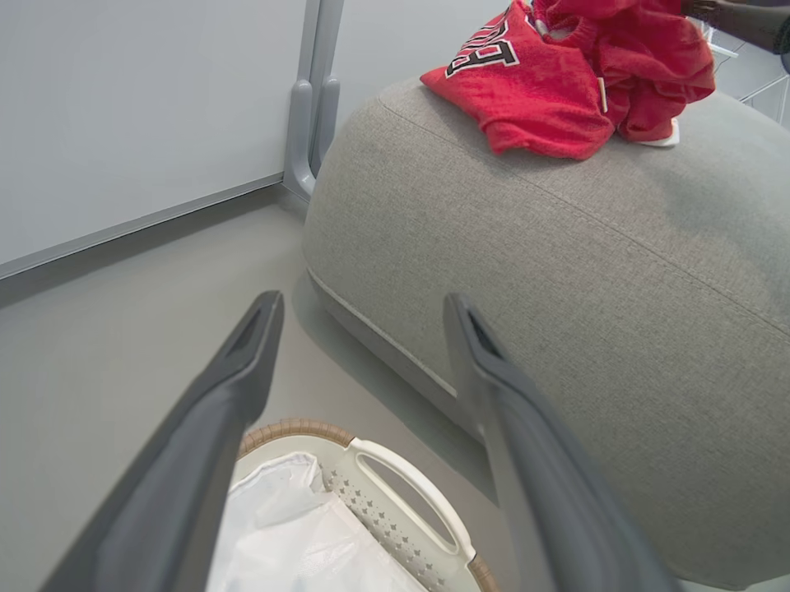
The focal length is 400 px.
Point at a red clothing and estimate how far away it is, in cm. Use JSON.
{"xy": [518, 79], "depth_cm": 31.3}
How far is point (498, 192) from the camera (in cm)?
32.5
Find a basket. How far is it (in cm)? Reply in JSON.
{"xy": [444, 564], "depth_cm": 28.6}
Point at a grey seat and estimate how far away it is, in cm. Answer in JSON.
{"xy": [664, 270], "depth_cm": 27.9}
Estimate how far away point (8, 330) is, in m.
0.465
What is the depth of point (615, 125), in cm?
33.0
